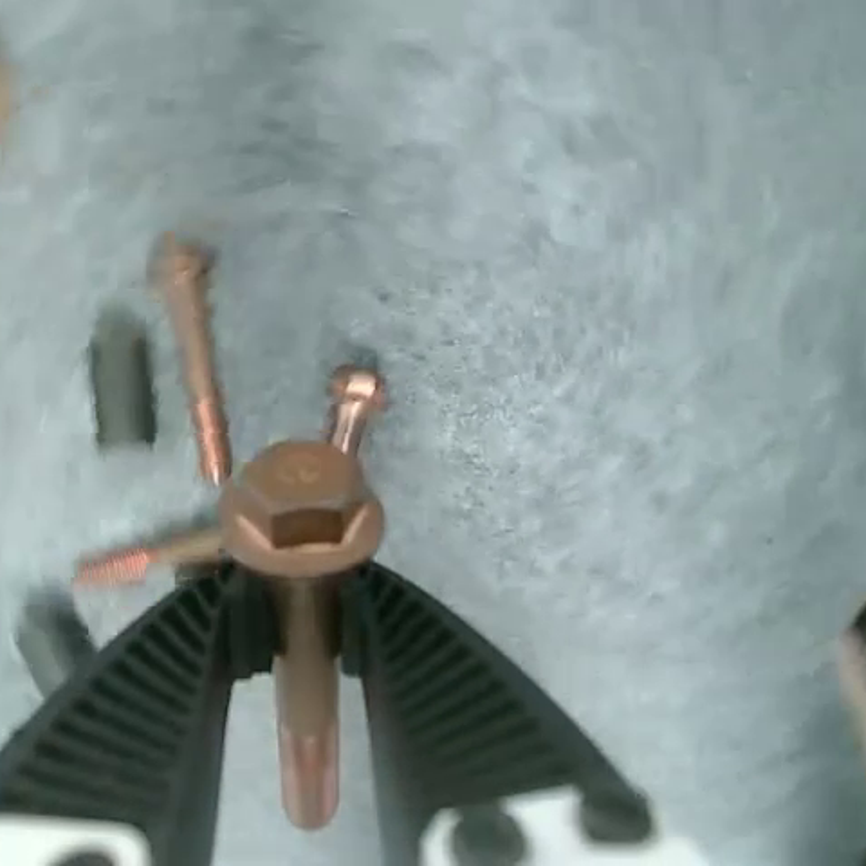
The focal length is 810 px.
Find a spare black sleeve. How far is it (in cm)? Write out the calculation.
Pixel: (121, 386)
Opposite edges: (91, 379), (152, 373)
Size in the image = sqrt((152 - 91)**2 + (379 - 373)**2) = 61 px
True size ~ 1.8 cm
Depth = focal length * true size / size in the image = 810 * 1.8 / 61 = 23.9 cm
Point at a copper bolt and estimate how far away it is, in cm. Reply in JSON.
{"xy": [300, 515], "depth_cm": 10.2}
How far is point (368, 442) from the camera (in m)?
0.257
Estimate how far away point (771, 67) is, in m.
0.236
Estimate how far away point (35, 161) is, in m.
0.258
